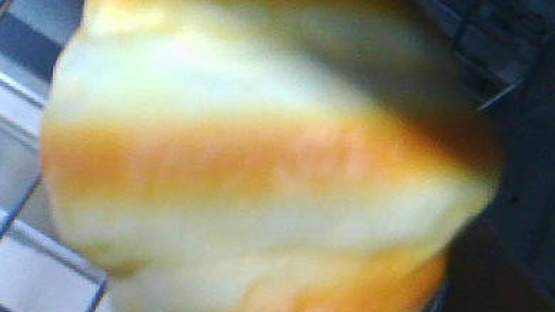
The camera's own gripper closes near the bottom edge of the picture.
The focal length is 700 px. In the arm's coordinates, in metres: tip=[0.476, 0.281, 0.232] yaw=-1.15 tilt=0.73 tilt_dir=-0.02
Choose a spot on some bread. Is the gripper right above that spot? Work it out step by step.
Bread: pixel (269, 156)
Spot straight below the gripper: (218, 304)
Gap right in the image ~ -0.001 m
Gap up in the image ~ 0.019 m
Image right, in the arm's axes = (cos(yaw), sin(yaw)) = (cos(-1.15), sin(-1.15)) = (0.408, -0.913)
Image up, in the arm's axes = (-sin(yaw), cos(yaw)) = (0.913, 0.408)
Move = gap right * image right + gap up * image up = -0.001 * (0.408, -0.913) + 0.019 * (0.913, 0.408) = (0.017, 0.009) m
Goal = tip + move = (0.476, 0.281) + (0.017, 0.009) = (0.493, 0.290) m
Distance to move = sqrt(0.017**2 + 0.009**2) = 0.019 m
Lined up (within 0.02 m)? 0.019 < 0.02, so yes
